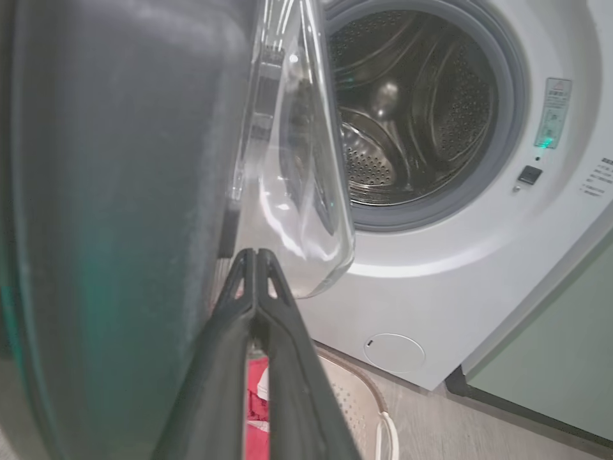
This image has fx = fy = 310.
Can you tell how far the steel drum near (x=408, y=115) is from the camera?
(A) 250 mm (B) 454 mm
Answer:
B
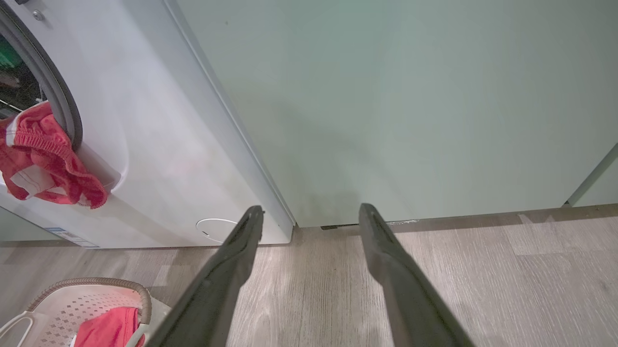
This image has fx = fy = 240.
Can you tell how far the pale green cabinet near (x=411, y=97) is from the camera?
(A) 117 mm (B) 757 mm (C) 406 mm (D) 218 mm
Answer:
D
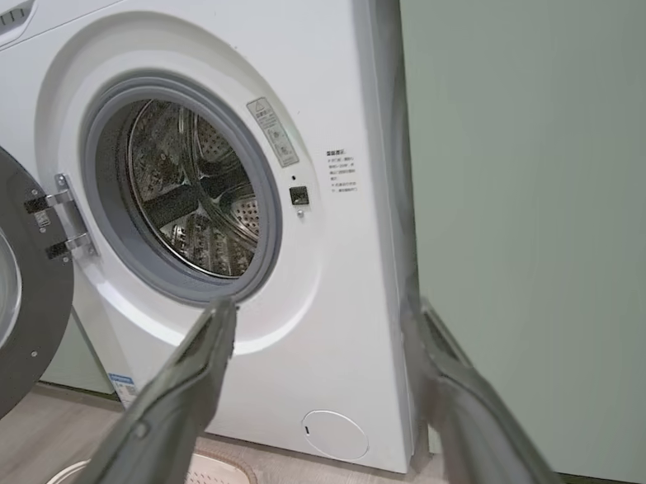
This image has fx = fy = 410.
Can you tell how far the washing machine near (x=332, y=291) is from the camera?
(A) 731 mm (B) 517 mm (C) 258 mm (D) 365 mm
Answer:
B
